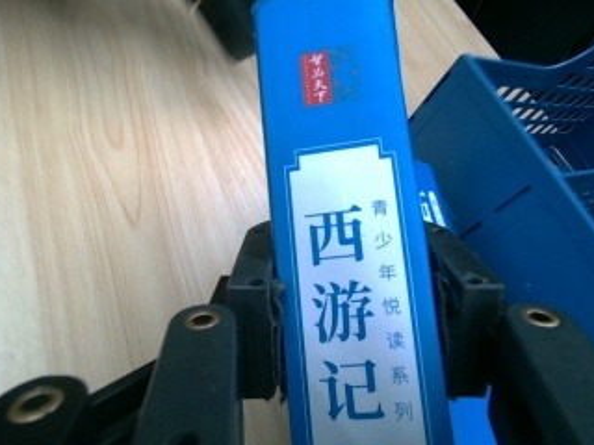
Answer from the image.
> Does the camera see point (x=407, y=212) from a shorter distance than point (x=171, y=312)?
Yep
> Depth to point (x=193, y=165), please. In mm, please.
226
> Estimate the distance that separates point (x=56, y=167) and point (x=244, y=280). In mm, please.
161
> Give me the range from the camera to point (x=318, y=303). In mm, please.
79
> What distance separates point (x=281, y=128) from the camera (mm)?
86
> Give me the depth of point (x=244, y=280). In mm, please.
78
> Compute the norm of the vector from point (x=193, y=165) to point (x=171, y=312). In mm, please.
85
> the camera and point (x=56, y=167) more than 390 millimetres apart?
Nope
